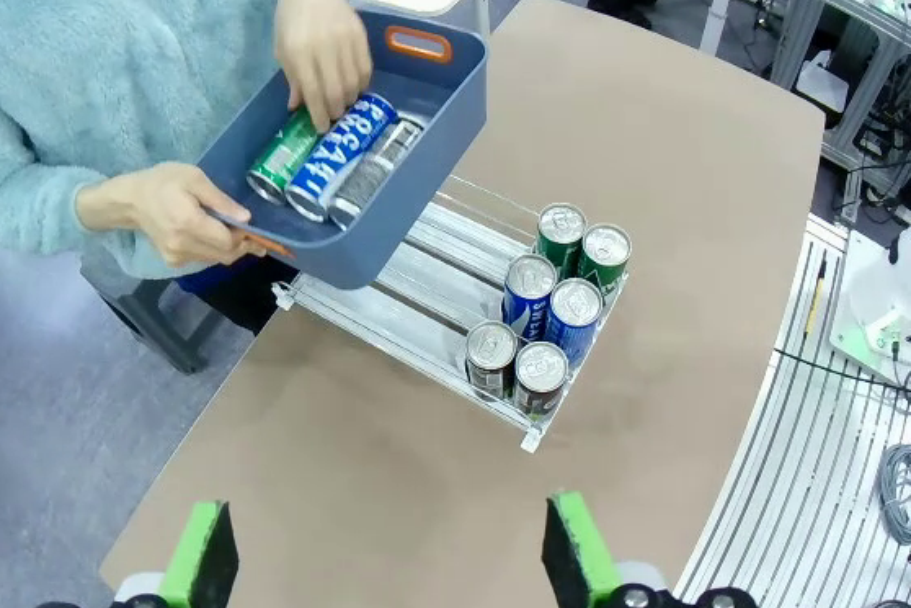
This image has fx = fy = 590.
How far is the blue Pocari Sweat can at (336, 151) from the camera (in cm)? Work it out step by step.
Actual size ≈ 4.1 cm
Endpoints: (321, 141), (356, 165)
Size in the image = √((356 − 321)² + (165 − 141)²) = 42 px
Distance from the camera = focal length × actual size / size in the image = 590 × 4.1 / 42 = 57.6 cm
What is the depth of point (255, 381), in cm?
72.9
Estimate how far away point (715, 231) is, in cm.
71.5
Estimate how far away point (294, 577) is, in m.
0.623
